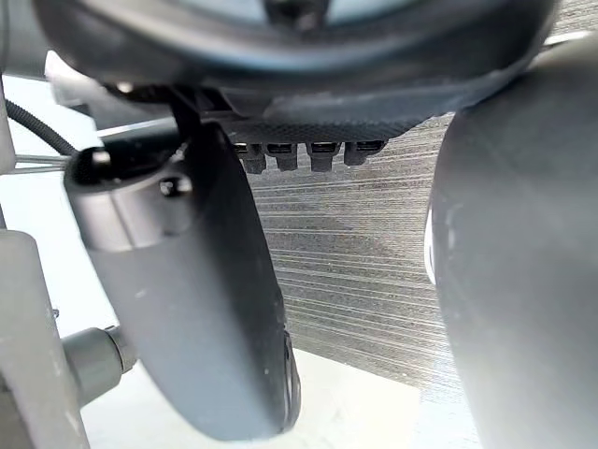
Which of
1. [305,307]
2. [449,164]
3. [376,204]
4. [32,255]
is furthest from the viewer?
[305,307]

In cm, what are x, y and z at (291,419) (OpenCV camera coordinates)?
(-0.3, 5.5, 8.2)

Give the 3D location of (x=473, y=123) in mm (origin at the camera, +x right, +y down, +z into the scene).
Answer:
(42, -26, 69)

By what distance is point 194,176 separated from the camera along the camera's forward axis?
0.05 metres

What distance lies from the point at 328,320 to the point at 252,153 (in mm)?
683

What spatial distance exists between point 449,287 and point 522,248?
0.02 meters

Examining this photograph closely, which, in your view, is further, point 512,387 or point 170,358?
point 512,387

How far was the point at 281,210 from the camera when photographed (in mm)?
735

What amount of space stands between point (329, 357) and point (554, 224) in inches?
30.31

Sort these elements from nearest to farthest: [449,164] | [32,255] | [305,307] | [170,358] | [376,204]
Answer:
[170,358] → [449,164] → [32,255] → [376,204] → [305,307]

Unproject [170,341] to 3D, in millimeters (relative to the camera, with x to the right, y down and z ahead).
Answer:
(-25, 21, 53)

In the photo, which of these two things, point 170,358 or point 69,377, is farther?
point 69,377

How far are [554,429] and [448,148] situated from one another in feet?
0.28

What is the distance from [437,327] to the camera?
1.966ft

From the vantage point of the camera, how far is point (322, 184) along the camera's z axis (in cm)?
66.2

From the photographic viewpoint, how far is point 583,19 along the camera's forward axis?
39.2 cm

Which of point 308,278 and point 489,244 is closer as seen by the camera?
point 489,244

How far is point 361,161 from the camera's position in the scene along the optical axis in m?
0.13

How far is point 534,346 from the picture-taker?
0.256ft

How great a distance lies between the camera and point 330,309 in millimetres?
725

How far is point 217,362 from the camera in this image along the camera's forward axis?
5.7 centimetres

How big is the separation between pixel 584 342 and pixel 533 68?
7.0cm

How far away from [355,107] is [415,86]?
13 millimetres
